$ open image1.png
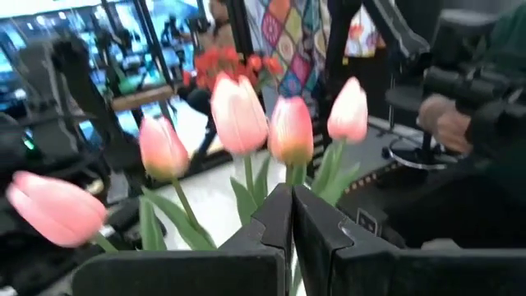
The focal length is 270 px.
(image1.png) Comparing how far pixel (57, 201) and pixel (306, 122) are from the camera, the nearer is pixel (57, 201).
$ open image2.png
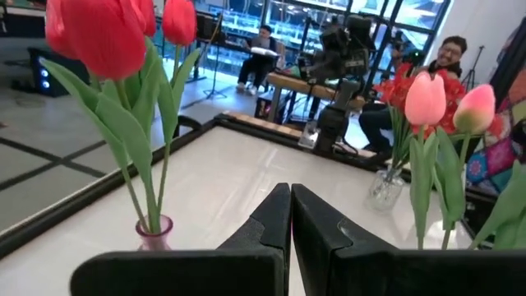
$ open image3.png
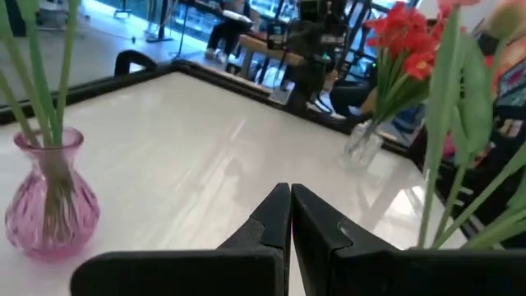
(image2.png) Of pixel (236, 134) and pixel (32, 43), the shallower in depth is pixel (236, 134).
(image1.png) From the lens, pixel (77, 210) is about 14.2 cm away.
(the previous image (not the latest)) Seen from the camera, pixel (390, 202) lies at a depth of 60.0 cm.
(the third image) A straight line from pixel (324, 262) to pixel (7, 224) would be 25.4 cm long.
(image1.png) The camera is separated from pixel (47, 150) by 26.4 cm.
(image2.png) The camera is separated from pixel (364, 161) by 81.6 cm.
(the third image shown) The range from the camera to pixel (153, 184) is 33.4 cm.
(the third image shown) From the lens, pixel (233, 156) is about 45.5 cm away.
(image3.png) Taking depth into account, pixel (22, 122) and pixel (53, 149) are 2.5 cm apart.
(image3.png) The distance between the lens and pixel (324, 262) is 6.4 cm.
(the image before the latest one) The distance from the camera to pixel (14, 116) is 233.4 cm.
